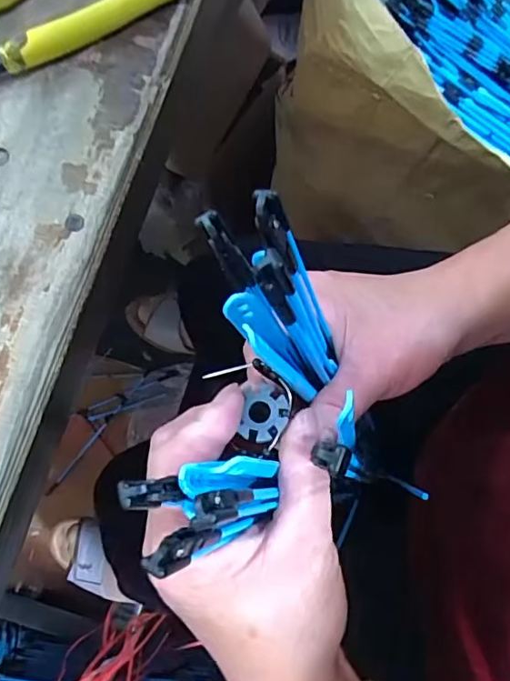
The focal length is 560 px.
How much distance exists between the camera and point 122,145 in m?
0.265

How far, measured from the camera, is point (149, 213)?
0.857 metres

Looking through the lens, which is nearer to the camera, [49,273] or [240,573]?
[240,573]

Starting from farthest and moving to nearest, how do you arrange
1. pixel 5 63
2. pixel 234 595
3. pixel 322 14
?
1. pixel 322 14
2. pixel 5 63
3. pixel 234 595

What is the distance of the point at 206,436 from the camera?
0.189 meters

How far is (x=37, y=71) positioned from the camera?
0.275 metres

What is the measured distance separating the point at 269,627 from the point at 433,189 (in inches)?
16.33

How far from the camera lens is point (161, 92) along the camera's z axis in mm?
282

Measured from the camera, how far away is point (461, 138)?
0.361m

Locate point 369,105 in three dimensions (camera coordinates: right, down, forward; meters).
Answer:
(0.085, -0.173, 0.425)

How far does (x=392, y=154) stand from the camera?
0.465m

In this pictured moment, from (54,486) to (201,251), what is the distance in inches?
19.58

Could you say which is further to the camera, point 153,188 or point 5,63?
point 153,188

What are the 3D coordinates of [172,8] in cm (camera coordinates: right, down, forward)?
(-4.0, -16.0, 28.2)

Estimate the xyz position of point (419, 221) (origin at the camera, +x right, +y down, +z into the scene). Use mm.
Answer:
(153, -109, 525)

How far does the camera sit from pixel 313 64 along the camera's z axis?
0.416 meters

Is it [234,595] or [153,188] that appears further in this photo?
[153,188]

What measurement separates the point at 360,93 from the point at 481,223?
164 millimetres

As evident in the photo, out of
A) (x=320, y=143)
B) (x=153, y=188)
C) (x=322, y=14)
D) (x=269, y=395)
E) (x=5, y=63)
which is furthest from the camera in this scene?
(x=153, y=188)

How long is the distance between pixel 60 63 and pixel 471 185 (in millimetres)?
332

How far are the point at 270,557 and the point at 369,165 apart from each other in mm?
392

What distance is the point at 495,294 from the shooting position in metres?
0.255

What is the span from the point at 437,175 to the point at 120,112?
29.6 centimetres
